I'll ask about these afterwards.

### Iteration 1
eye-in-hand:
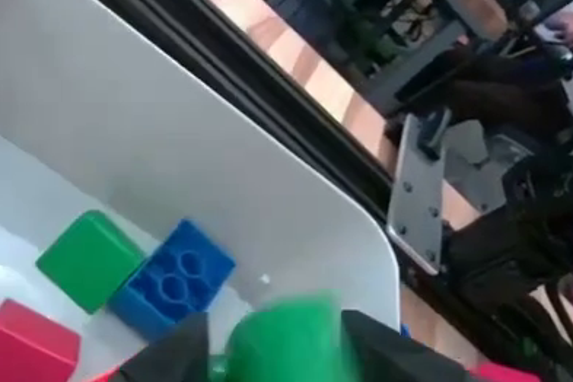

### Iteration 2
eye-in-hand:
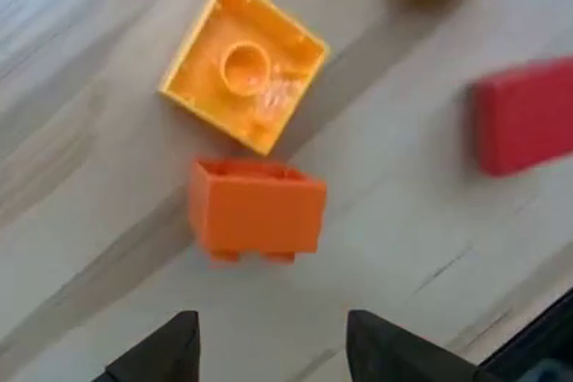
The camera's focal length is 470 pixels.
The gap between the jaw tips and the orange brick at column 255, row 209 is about 31 mm.
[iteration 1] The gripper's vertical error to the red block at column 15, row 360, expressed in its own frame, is 28 mm down.
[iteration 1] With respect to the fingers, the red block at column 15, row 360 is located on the left.
